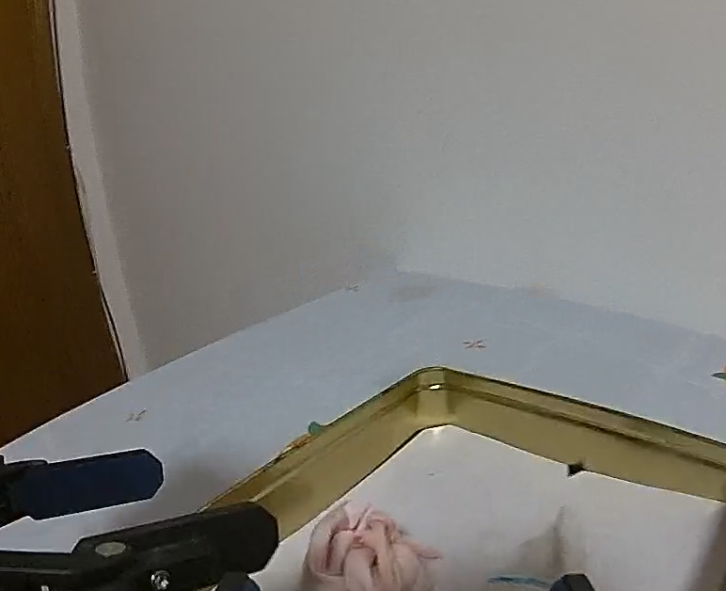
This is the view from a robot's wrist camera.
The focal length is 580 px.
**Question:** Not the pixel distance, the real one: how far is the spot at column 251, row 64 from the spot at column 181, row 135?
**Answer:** That's roughly 29.5 cm.

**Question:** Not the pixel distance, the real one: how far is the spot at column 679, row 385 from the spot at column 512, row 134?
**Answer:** That's roughly 27.4 cm.

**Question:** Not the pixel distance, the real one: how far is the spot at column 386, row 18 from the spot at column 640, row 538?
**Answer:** That's roughly 54.8 cm.

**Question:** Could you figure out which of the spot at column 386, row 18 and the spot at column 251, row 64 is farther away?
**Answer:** The spot at column 251, row 64 is the farther one.

